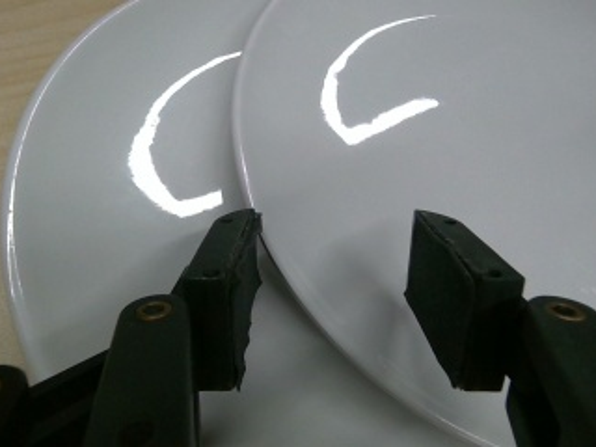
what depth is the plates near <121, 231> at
10 cm
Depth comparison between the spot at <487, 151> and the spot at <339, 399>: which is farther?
the spot at <487, 151>
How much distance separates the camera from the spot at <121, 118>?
11 cm
